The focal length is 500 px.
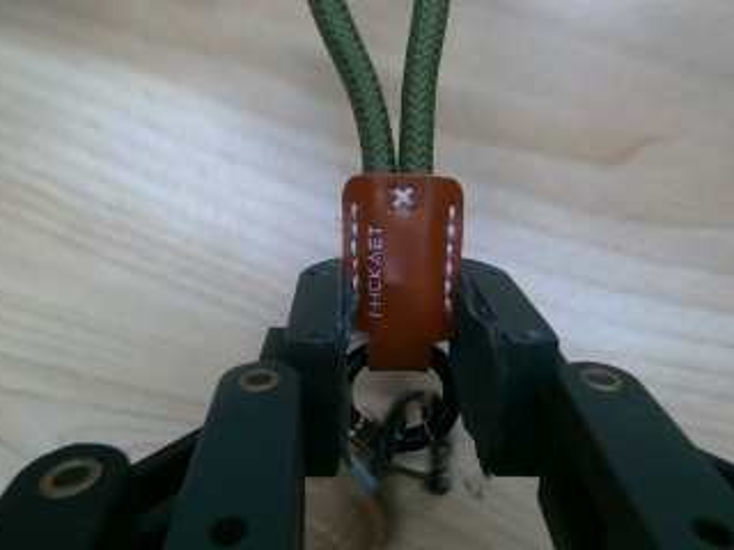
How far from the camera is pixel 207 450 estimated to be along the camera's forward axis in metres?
0.057

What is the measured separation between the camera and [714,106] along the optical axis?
14.2cm

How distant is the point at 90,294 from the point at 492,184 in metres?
0.112

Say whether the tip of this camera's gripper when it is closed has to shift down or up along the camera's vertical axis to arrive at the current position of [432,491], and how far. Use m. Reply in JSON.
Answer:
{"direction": "down", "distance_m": 0.046}

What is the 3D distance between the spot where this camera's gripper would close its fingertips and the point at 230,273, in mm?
48

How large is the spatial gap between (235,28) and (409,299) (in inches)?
4.20

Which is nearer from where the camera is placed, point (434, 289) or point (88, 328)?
point (434, 289)

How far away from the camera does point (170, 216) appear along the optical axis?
5.32 inches

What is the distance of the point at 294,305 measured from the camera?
84 mm

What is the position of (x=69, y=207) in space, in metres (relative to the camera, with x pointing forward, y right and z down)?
(0.136, -0.082, -0.019)

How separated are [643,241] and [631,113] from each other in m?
0.038

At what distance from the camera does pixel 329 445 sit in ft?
0.255

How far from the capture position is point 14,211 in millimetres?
136

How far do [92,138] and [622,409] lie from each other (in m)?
0.146

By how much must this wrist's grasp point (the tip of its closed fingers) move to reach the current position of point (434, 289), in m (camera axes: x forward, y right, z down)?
(-0.020, 0.006, -0.004)

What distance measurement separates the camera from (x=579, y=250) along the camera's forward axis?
13.3 centimetres

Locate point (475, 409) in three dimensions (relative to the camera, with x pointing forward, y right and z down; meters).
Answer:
(0.085, 0.018, 0.023)

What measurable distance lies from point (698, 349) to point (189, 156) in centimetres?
14.4

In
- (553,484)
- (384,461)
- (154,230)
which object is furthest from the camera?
(154,230)

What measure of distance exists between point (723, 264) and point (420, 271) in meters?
0.093

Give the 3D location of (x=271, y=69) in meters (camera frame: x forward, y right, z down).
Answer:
(0.145, -0.028, -0.060)

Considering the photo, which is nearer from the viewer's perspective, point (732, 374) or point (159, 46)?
point (732, 374)

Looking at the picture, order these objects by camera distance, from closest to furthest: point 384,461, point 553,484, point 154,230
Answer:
point 553,484, point 384,461, point 154,230

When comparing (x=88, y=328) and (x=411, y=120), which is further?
(x=88, y=328)

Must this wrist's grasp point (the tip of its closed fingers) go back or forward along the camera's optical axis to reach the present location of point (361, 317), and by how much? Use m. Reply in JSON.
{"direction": "back", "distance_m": 0.018}

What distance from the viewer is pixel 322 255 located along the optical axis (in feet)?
0.436

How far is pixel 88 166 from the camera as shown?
5.45 inches
